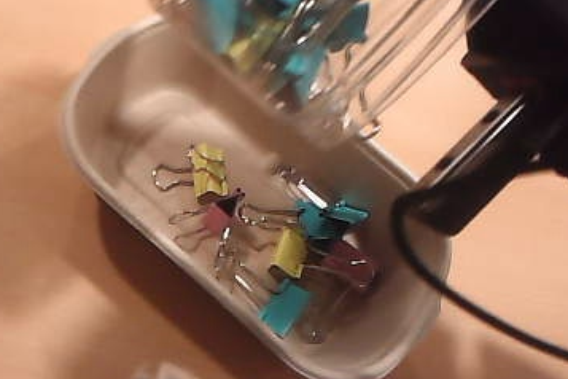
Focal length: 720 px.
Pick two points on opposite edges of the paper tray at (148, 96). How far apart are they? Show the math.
Actual span ≈ 18.9 cm
Edge pixels: (102, 48), (422, 335)
Span in the image = √((422 - 102)² + (335 - 48)²) = 430 px
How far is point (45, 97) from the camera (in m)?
0.370
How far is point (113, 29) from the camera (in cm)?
40.0
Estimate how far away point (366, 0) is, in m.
0.179
